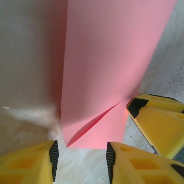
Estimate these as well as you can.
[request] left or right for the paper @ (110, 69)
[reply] Looks like right.
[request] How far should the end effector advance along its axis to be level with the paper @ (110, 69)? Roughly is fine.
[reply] It's 3 centimeters.
